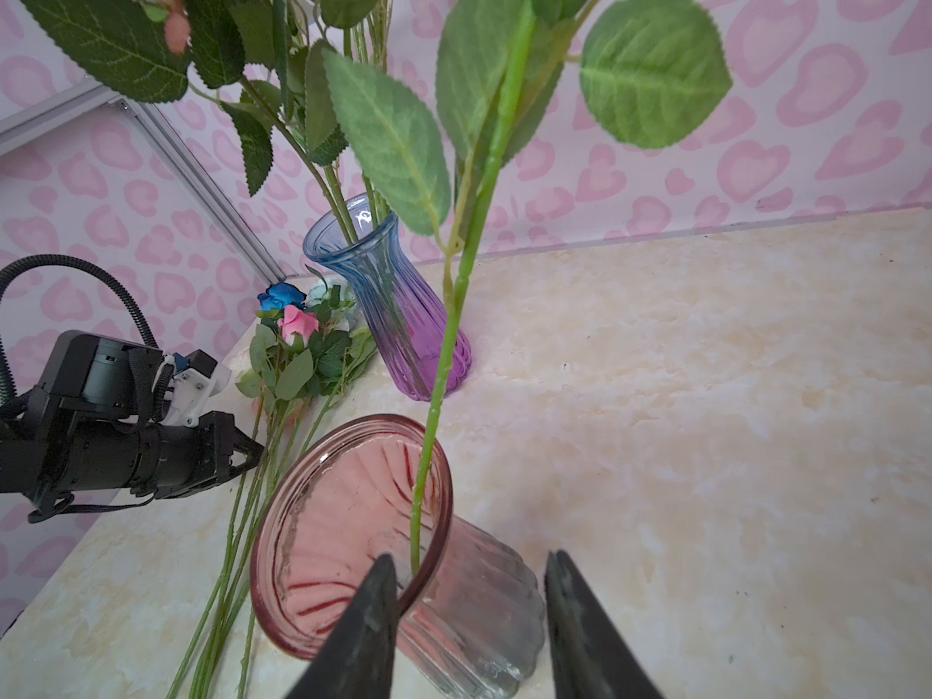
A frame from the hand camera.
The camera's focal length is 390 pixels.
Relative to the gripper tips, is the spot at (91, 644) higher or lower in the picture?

Lower.

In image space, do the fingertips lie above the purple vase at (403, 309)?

No.

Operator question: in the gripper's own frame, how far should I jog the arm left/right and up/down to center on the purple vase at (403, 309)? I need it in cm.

Left by 6.4 centimeters, then down by 6.3 centimeters.

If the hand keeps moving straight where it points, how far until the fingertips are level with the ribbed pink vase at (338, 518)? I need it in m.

0.089 meters.

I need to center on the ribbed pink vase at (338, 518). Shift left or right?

Left.

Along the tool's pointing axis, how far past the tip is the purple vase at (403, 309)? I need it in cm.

33.1 centimeters.

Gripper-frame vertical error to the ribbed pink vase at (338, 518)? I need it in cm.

Down by 8.1 centimeters.

